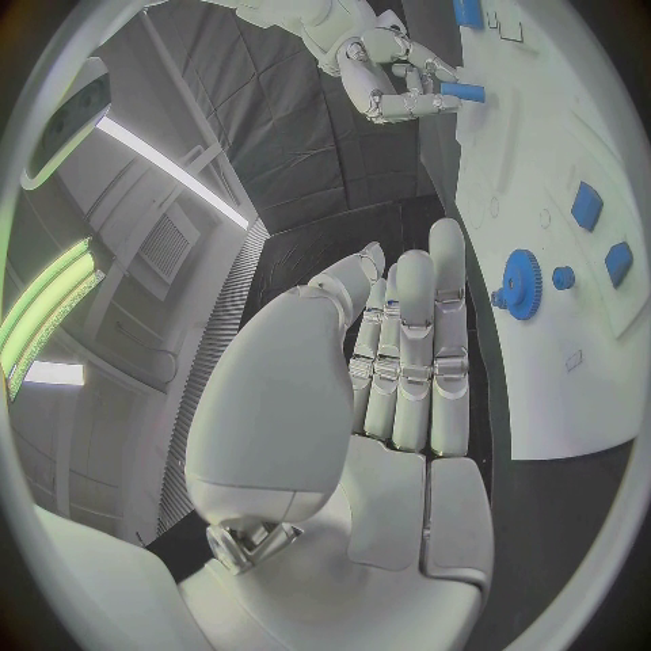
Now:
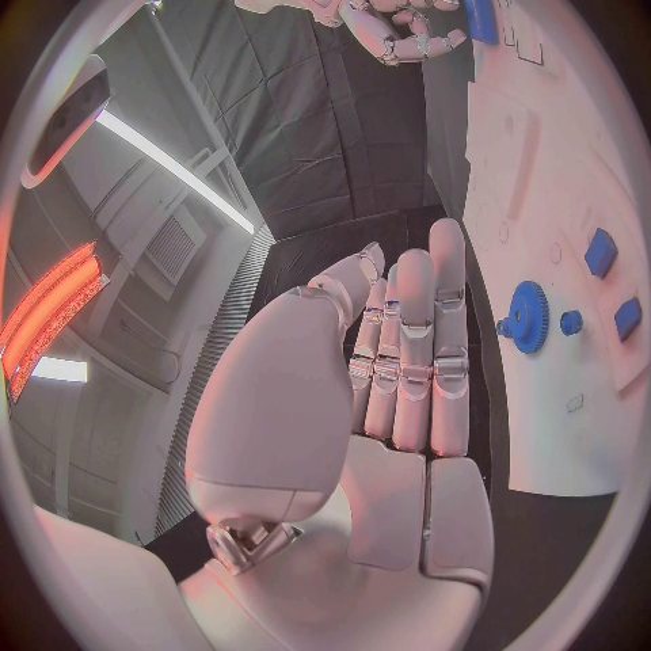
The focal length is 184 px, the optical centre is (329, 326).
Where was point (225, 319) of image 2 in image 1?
[221, 315]
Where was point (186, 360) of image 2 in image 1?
[183, 358]
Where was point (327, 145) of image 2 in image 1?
[320, 138]
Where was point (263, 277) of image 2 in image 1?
[258, 272]
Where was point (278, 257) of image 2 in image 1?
[273, 251]
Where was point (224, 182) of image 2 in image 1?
[216, 178]
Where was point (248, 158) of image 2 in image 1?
[241, 152]
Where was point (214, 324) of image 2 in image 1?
[210, 321]
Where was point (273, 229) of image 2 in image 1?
[267, 224]
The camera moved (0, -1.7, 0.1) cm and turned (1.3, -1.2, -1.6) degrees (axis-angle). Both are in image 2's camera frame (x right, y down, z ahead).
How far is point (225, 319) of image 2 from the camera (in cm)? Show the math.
In image 1: (221, 315)
Lens distortion: too large to triangulate
Depth ~ 130.0 cm
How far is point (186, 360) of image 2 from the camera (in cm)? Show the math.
In image 1: (183, 358)
Lens distortion: too large to triangulate
Depth ~ 123.3 cm
